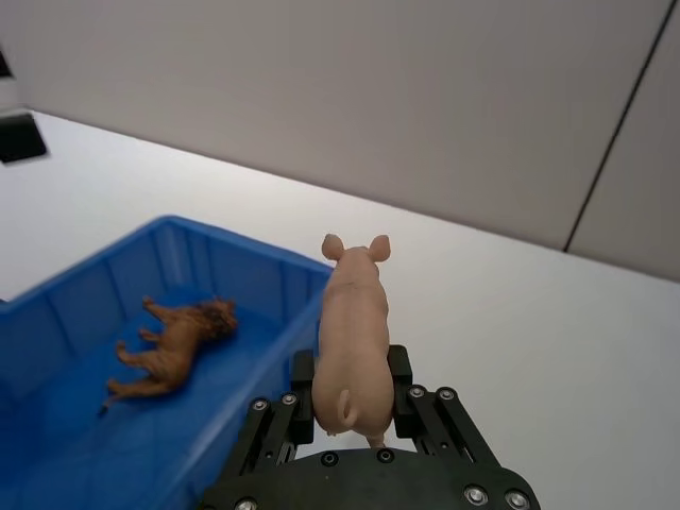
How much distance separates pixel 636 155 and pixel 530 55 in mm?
146

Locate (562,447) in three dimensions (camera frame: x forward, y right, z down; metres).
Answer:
(0.284, 0.154, 0.132)

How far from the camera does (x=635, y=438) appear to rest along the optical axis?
293 mm

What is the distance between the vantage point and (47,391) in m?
0.29

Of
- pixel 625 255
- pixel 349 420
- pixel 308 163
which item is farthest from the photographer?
pixel 308 163

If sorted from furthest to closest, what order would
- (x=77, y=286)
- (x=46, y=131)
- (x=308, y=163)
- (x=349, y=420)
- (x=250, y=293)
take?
(x=46, y=131), (x=308, y=163), (x=250, y=293), (x=77, y=286), (x=349, y=420)

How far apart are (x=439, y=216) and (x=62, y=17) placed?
66.0 centimetres

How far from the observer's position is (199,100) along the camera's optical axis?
0.62 metres

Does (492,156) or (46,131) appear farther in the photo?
(46,131)

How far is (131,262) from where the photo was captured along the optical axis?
339mm

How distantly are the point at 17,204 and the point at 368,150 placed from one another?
442mm

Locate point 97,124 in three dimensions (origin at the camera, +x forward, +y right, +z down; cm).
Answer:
(74.4, -43.2, -23.5)

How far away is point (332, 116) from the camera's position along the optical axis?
54.2 cm

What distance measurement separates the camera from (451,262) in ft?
1.50

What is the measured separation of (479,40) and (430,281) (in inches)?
9.91

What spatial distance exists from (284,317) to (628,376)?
0.942 feet

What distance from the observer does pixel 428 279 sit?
432 millimetres

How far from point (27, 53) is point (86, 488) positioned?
0.80 metres

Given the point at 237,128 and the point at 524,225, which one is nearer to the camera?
the point at 524,225

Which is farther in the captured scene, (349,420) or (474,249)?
(474,249)

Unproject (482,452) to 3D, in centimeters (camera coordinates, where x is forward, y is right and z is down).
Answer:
(12.2, 4.2, 5.8)

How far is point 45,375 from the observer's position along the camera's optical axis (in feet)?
0.96

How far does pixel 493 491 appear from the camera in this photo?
0.323ft
